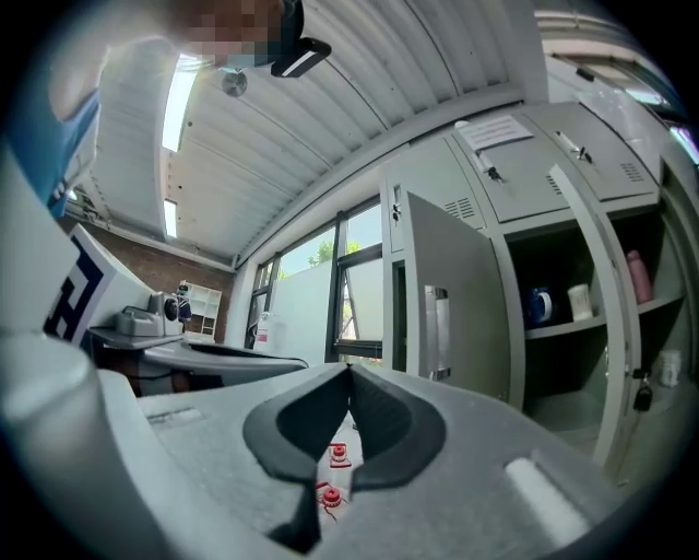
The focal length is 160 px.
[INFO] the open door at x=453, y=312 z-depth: 0.6 feet
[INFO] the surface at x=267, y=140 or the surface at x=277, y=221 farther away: the surface at x=277, y=221
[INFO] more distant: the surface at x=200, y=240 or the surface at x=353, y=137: the surface at x=200, y=240
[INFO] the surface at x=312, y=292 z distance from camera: 6.8 feet
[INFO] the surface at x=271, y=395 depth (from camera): 0.2 feet
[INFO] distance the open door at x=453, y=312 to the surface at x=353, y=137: 6.3 feet
